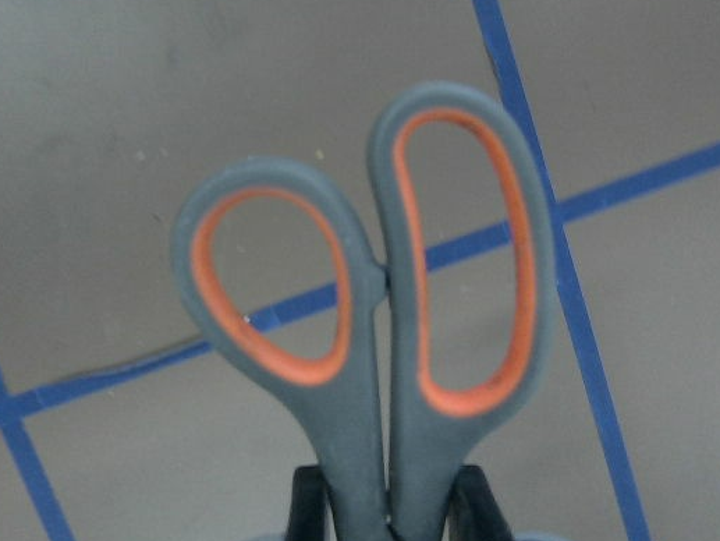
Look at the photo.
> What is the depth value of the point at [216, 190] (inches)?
8.7
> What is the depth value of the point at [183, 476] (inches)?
10.7
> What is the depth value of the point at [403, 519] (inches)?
5.6
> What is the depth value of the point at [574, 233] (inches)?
10.8
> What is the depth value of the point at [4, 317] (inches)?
10.1
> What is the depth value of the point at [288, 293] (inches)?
10.5
